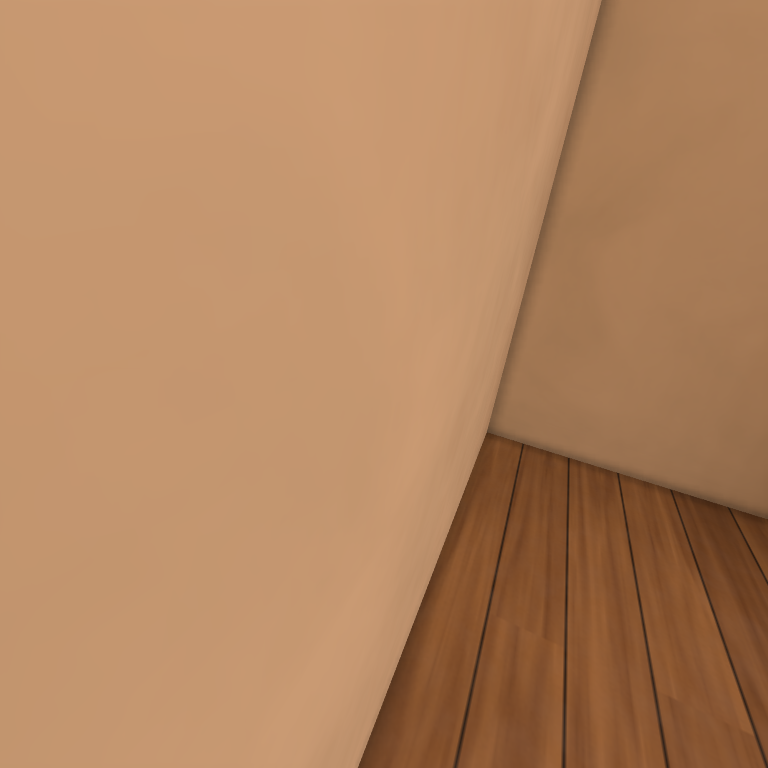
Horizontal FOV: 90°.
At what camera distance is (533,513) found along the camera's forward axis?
38.36 inches

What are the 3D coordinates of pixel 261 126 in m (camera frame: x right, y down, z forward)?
(-0.025, -0.052, 0.077)

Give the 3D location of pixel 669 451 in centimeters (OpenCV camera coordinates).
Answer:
(80.5, 19.0, 107.8)

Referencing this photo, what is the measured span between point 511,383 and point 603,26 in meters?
0.85

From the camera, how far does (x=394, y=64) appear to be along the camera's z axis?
11.7 cm

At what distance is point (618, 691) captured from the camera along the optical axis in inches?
24.85

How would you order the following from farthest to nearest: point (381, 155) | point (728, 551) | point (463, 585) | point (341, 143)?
1. point (728, 551)
2. point (463, 585)
3. point (381, 155)
4. point (341, 143)

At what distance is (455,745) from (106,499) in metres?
0.71

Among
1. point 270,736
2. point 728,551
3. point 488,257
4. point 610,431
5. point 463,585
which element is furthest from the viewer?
point 610,431

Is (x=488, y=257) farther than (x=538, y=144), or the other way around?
(x=538, y=144)

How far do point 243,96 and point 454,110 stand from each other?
0.458 ft

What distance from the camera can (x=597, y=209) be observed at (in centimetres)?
93.4

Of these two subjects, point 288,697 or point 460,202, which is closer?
point 288,697

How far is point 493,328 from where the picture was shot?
1.936 feet

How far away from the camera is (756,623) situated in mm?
764

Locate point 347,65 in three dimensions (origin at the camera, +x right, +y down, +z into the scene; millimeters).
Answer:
(-9, -81, 97)

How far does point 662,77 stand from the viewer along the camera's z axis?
0.80 metres

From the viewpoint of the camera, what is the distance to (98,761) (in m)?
0.08

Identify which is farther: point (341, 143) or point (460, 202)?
point (460, 202)

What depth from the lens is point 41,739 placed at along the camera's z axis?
2.72 inches

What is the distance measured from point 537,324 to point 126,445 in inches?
45.18

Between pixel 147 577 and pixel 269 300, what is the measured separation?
0.07 m

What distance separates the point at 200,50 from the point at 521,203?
508mm
